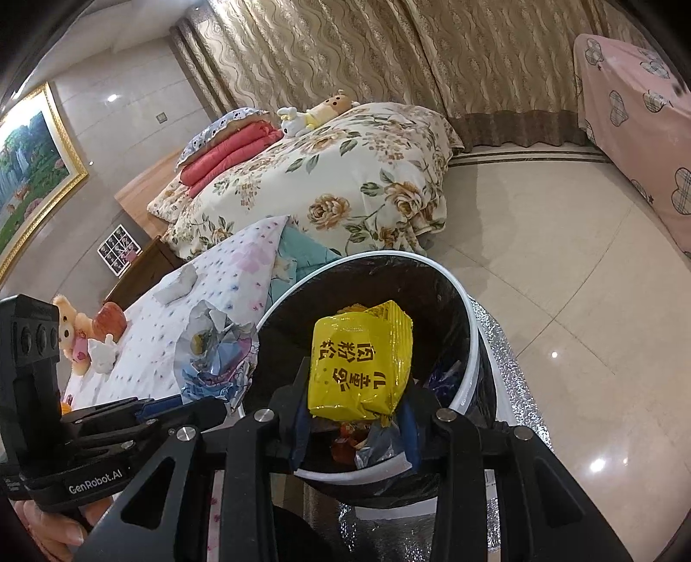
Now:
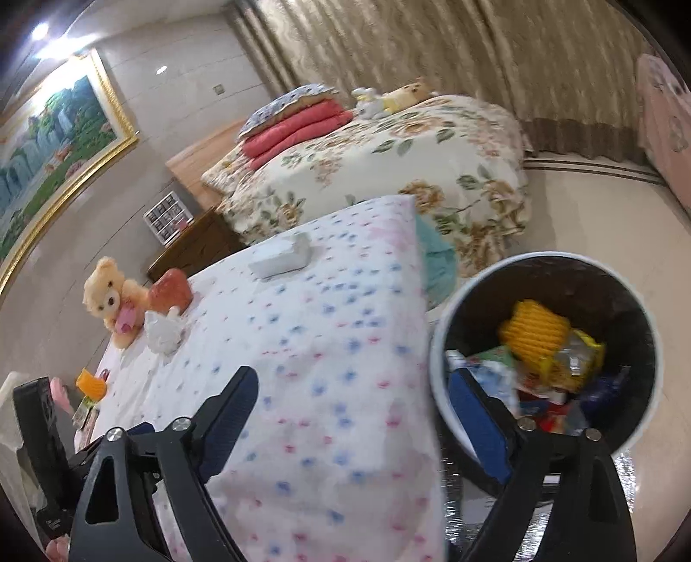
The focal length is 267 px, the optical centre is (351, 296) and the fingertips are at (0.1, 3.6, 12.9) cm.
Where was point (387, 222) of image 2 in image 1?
[246, 247]
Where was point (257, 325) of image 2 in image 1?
[154, 343]
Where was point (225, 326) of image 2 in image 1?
[139, 346]
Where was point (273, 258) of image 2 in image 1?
[166, 288]
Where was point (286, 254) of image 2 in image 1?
[173, 284]
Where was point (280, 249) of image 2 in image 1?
[171, 280]
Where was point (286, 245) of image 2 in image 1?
[175, 276]
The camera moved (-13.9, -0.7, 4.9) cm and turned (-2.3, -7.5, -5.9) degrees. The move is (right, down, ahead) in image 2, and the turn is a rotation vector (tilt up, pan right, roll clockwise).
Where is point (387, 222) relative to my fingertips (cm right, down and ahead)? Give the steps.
Same point in image 1: (246, 247)
Lens distortion: too large to triangulate
Depth ≈ 32.2 cm
Right of the camera ≈ 4.5 cm
Down from the camera ≈ -9.3 cm
Offset = (right, down, depth) − fingertips = (4.5, -9.3, 32.2) − (0.1, 3.6, 12.9) = (4.4, -12.9, 19.3) cm
Between the fingers? no
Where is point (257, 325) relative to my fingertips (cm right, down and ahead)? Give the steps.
Same point in image 1: (154, 343)
Lens distortion: too large to triangulate
Depth ≈ 28.6 cm
Right of the camera ≈ -10.6 cm
Down from the camera ≈ 3.3 cm
Offset = (right, down, depth) − fingertips = (-10.6, 3.3, 28.6) − (0.1, 3.6, 12.9) = (-10.7, -0.3, 15.7) cm
Between the fingers? no
